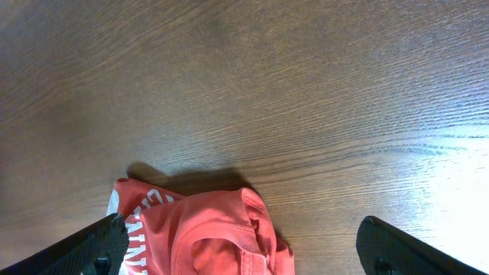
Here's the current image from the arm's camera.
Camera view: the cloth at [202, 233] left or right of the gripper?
left

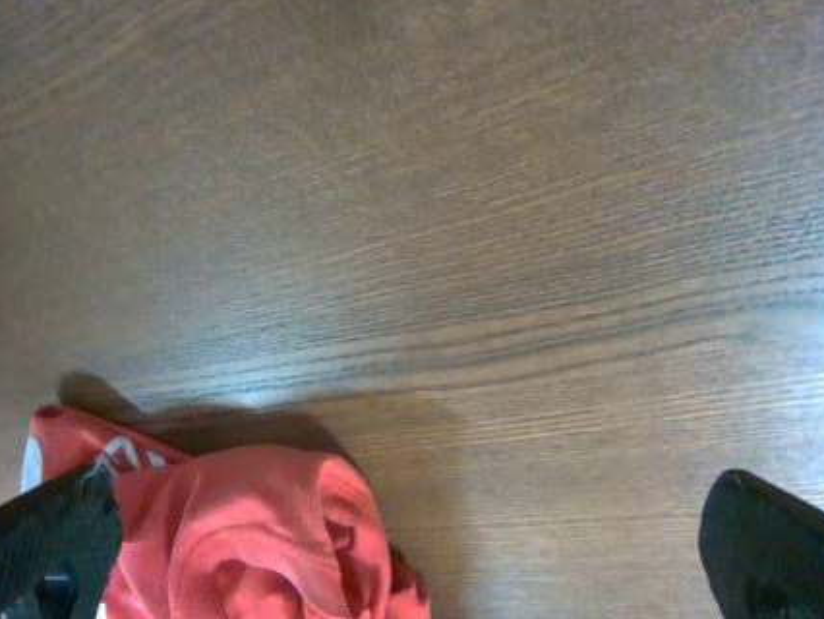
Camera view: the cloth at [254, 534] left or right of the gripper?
left

